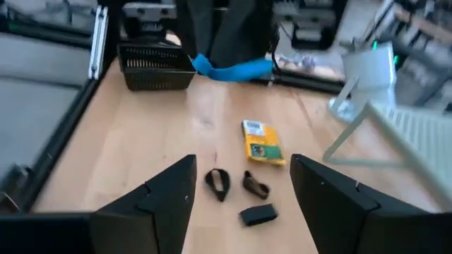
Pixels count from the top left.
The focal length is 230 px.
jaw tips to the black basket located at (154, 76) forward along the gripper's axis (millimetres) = 378
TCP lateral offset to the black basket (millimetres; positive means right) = -156
